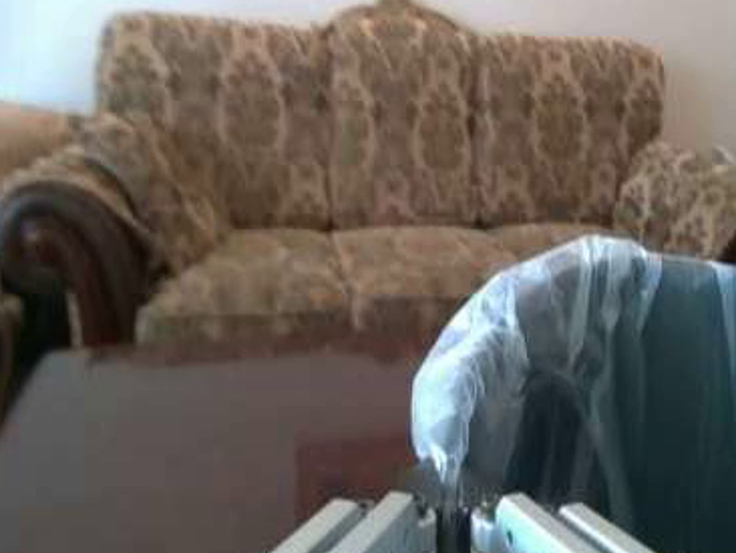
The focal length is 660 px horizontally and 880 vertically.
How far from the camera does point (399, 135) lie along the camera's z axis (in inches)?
92.50

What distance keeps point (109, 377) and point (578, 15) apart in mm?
2231

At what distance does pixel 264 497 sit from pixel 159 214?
1076 millimetres

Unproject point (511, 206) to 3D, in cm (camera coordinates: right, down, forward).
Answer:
(53.7, -20.1, 240.5)

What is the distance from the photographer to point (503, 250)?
206.7 centimetres

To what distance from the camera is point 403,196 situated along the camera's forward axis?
2.35 meters

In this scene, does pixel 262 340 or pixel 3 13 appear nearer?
pixel 262 340

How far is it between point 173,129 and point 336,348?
1141mm

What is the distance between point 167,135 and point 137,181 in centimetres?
32.0

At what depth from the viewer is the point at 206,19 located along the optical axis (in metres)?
2.26

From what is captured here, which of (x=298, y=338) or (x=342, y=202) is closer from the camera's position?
(x=298, y=338)

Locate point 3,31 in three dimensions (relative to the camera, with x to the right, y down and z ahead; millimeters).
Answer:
(-1287, -653, 2391)

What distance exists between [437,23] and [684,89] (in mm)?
1245

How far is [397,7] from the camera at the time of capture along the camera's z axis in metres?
2.46

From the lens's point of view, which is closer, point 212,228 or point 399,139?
point 212,228

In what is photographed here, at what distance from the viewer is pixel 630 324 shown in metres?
0.29

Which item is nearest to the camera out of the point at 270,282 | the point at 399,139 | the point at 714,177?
the point at 270,282

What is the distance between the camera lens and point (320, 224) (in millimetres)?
2312

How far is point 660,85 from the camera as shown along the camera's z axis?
2.49m

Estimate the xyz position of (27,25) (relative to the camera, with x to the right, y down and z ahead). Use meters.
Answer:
(-1.209, -0.674, 2.400)

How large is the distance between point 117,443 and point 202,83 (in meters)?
1.39

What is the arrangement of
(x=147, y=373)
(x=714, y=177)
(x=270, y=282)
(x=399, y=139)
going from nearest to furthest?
(x=147, y=373), (x=270, y=282), (x=714, y=177), (x=399, y=139)

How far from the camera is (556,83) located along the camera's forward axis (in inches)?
95.03
